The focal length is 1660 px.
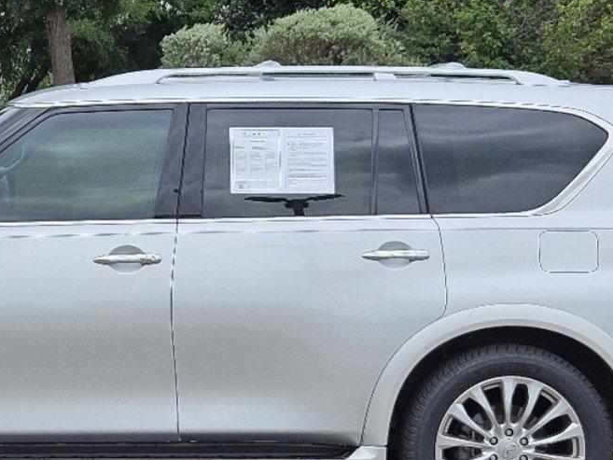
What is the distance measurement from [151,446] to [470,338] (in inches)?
53.7

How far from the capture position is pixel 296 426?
21.7 feet

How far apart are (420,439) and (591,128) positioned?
1.50 meters

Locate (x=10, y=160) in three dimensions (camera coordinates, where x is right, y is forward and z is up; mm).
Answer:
(-1223, 6806, 287)

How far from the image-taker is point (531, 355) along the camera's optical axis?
6727mm

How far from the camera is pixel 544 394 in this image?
6.72 metres

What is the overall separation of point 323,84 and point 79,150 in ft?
3.48

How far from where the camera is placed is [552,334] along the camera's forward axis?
682 centimetres

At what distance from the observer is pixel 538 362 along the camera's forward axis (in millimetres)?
6686

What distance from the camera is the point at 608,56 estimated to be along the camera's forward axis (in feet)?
111

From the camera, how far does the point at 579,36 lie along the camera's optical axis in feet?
102

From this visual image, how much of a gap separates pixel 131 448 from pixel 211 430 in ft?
1.09

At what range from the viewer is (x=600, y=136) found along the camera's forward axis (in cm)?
701

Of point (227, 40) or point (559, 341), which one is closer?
point (559, 341)

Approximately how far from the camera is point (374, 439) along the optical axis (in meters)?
6.67

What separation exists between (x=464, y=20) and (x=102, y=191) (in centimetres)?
2419

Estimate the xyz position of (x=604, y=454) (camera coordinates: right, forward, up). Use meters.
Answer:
(1.18, 6.70, -0.90)

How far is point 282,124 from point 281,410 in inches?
46.8

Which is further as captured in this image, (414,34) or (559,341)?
(414,34)

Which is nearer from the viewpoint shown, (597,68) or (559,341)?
(559,341)

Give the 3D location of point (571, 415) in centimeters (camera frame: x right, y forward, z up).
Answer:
(105, 668, -74)
